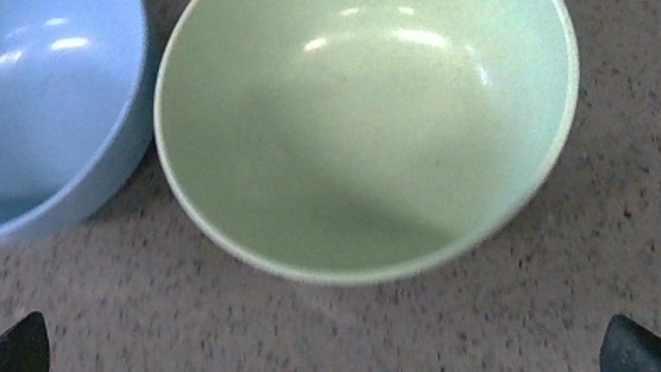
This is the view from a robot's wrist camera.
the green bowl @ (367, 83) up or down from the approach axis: down
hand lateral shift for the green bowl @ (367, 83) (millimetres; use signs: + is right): +37
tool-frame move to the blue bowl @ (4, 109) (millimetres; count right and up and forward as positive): [-125, -58, +211]
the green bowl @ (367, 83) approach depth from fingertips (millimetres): 177
